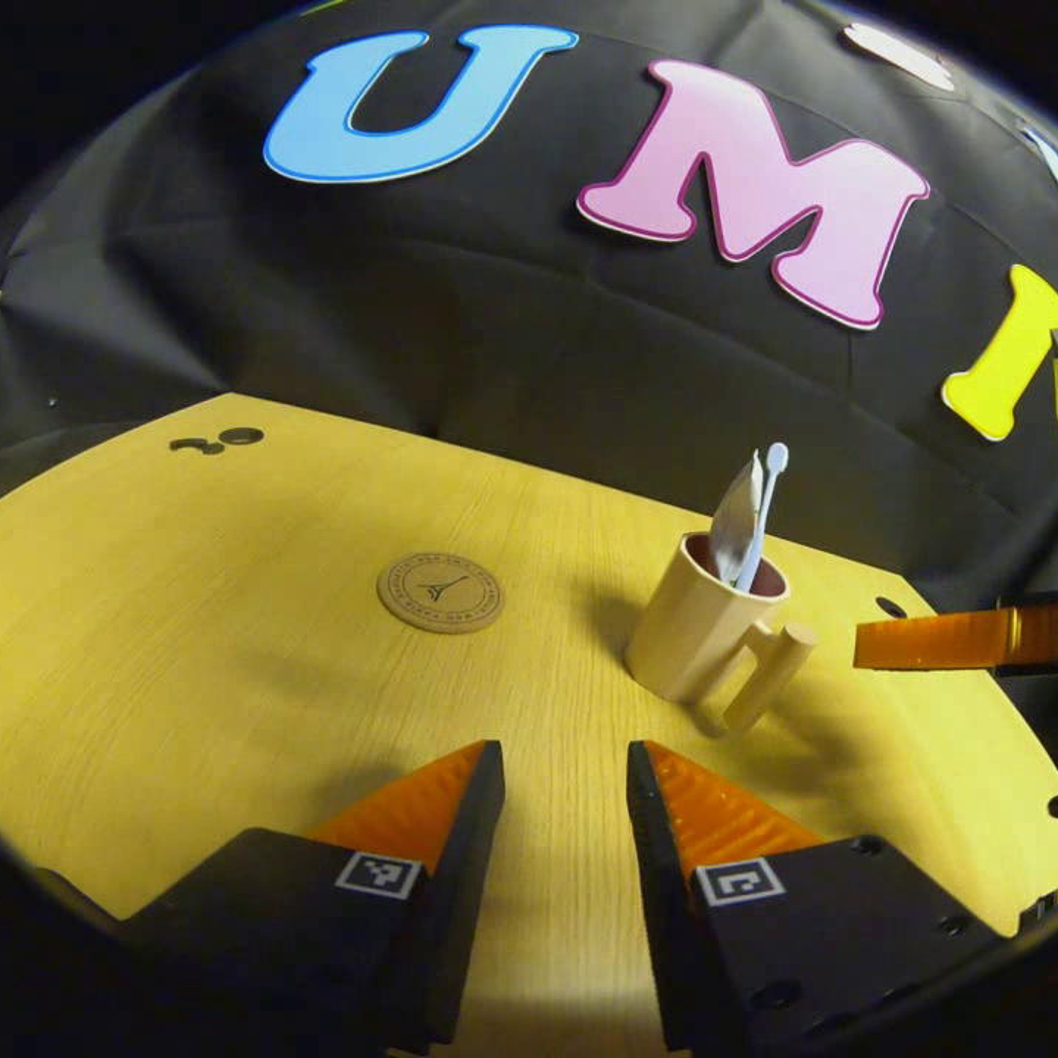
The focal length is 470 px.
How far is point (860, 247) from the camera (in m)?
0.340
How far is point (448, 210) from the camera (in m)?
0.342
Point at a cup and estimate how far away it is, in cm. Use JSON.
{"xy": [698, 625], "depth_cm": 27.0}
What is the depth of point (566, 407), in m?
0.511
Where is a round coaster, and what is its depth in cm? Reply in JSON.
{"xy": [438, 592], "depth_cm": 31.7}
